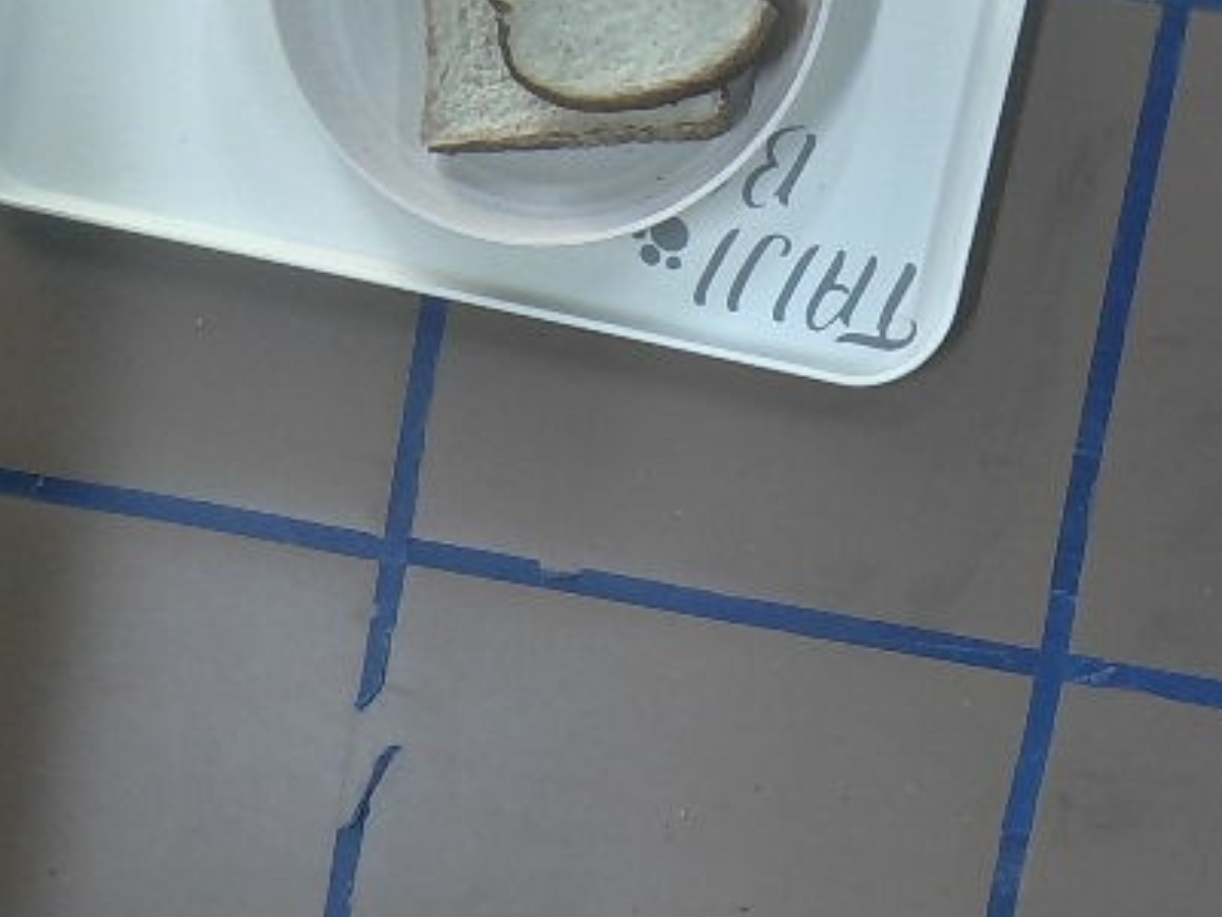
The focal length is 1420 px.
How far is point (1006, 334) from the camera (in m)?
0.507
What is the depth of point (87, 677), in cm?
54.0
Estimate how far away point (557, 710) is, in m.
0.526
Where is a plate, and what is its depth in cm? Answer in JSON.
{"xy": [346, 1], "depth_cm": 51.6}
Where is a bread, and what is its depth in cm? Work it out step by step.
Location: (618, 13)
Endpoints: (502, 16), (774, 16)
Apparent size = 774 - 502 = 272 px
Physical size ~ 9.0 cm
Distance from the camera = focal length * physical size / apparent size = 1420 * 9.0 / 272 = 47.0 cm
